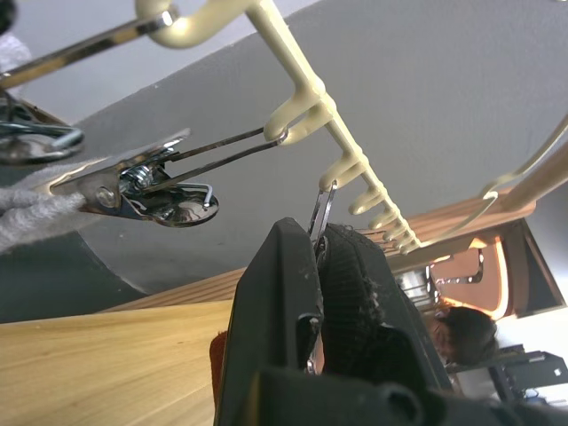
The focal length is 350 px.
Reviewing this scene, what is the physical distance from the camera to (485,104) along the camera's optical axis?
619 millimetres

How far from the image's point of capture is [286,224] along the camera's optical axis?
8.4cm

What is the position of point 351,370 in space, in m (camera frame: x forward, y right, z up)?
(0.064, 0.012, -0.029)

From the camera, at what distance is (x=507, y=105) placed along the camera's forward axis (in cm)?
61.1

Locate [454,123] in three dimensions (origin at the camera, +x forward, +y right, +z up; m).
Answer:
(0.644, 0.314, 0.162)

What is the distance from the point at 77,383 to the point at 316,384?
28.8 centimetres

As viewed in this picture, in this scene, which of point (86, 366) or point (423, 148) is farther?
point (423, 148)

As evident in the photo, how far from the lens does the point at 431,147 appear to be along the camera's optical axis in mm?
652

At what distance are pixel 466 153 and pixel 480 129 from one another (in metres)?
0.048

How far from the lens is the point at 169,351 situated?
347 millimetres

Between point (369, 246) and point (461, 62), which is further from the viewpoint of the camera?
point (461, 62)

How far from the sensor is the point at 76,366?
268mm

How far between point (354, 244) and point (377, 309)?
20 mm

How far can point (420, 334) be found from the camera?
0.063 m

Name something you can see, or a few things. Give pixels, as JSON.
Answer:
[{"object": "small metal clips", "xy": [319, 218]}]

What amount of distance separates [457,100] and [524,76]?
0.109 meters

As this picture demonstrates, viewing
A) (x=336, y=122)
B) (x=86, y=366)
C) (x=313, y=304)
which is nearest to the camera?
(x=313, y=304)

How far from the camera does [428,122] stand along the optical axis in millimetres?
665
